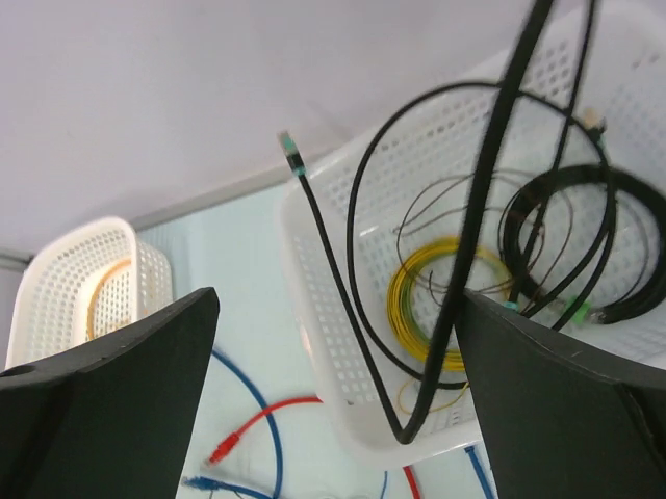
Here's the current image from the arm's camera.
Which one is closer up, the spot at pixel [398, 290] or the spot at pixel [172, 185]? The spot at pixel [398, 290].
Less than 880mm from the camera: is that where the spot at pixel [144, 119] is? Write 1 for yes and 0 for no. 1
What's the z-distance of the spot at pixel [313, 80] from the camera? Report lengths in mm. Roughly 414mm.
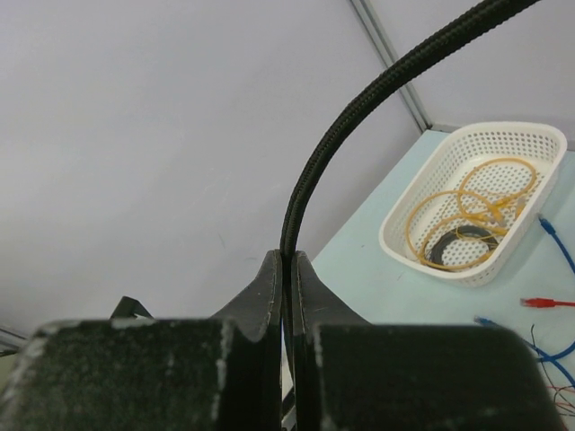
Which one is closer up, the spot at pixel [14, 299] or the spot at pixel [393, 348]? The spot at pixel [393, 348].
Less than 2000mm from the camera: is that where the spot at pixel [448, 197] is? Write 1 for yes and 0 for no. 1
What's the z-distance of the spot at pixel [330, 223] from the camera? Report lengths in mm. Roughly 975mm.
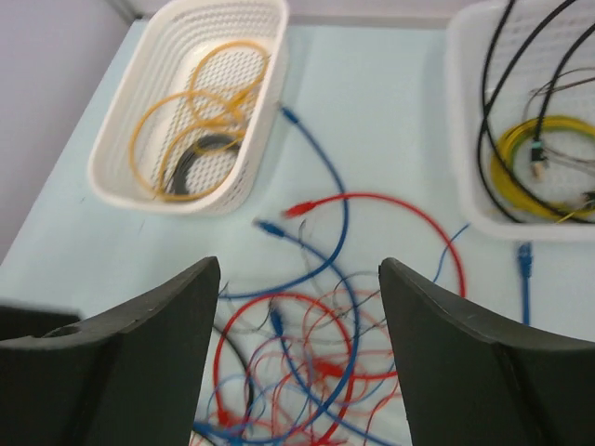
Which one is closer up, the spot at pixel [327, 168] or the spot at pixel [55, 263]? The spot at pixel [327, 168].
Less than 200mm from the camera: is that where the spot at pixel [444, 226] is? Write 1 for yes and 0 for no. 0
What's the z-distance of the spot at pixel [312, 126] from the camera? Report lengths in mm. Roughly 514mm.
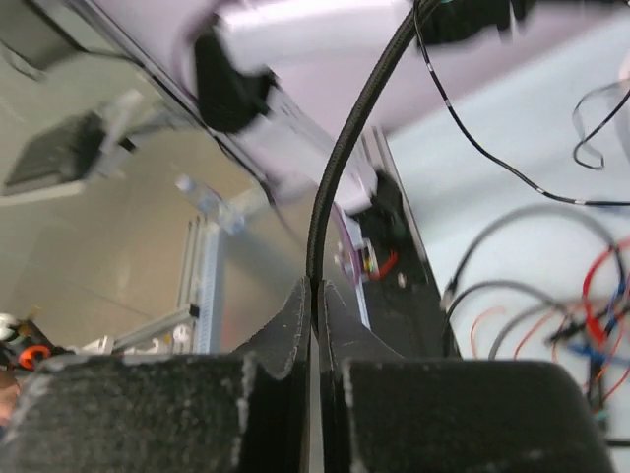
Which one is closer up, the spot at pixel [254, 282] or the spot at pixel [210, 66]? The spot at pixel [210, 66].
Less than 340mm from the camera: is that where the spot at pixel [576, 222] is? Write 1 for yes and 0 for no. 0
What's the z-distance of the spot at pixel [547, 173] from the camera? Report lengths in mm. Roughly 589mm.
